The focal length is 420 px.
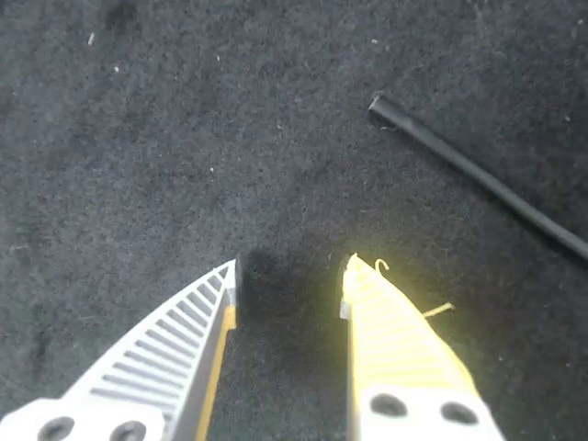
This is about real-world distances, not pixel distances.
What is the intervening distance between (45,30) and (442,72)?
113mm

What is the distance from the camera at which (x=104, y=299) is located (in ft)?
0.423

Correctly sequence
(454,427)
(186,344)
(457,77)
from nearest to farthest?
(454,427) < (186,344) < (457,77)

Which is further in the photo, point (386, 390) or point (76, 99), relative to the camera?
point (76, 99)

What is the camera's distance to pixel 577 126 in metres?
0.115

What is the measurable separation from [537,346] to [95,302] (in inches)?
5.24

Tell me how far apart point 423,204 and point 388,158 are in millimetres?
17

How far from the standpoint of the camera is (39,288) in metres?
0.130

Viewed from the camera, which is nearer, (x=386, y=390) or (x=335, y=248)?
(x=386, y=390)

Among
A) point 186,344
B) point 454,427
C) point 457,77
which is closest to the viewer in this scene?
point 454,427

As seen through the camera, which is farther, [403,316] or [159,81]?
[159,81]

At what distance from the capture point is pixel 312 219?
0.403ft

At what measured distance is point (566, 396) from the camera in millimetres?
124

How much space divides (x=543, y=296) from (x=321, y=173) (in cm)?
7.4

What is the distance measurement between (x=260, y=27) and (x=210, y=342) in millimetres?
84

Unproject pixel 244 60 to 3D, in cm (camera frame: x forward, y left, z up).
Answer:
(11.8, 1.1, 4.3)

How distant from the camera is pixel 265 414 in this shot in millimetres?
131

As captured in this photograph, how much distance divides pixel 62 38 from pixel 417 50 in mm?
101

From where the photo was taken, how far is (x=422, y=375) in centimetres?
7.6

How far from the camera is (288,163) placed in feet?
0.397

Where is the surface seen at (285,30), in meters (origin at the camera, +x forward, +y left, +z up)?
(0.116, -0.001, 0.051)

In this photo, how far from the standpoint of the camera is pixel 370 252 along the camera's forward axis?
0.123 metres

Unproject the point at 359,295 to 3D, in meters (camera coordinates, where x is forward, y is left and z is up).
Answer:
(0.102, -0.019, -0.020)
